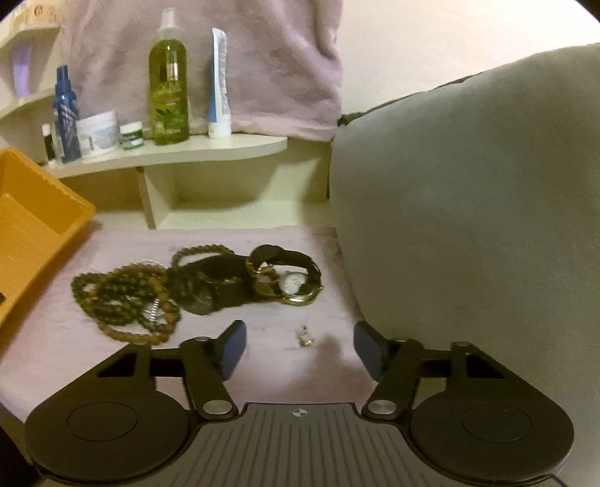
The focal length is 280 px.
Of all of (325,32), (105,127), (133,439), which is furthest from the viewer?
(105,127)

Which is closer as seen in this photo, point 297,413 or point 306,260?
point 297,413

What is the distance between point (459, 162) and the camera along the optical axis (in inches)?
5.18

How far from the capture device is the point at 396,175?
17.9 cm

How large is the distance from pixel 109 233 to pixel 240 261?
216 mm

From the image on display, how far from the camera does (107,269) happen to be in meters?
0.26

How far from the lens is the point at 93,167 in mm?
276

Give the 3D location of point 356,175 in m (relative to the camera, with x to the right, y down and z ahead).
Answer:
(0.052, -0.070, 0.235)

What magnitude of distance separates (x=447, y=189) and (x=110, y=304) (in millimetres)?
266

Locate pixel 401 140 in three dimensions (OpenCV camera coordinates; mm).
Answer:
(75, -82, 179)

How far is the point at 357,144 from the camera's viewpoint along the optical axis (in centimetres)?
24.0

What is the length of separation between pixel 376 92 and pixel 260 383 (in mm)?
370

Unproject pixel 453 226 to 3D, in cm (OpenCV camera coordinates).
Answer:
(8.4, -1.6, 13.3)

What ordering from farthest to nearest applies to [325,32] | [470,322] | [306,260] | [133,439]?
[325,32] → [306,260] → [470,322] → [133,439]

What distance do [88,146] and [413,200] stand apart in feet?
1.25

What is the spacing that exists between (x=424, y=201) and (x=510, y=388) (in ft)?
0.41

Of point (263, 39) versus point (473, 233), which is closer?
point (473, 233)

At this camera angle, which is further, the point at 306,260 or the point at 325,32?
the point at 325,32

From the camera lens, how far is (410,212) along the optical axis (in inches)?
6.49

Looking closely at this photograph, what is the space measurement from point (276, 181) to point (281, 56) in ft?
0.57

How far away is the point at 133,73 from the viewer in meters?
0.27

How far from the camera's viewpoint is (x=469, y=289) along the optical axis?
122mm

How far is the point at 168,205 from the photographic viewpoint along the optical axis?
0.36 m
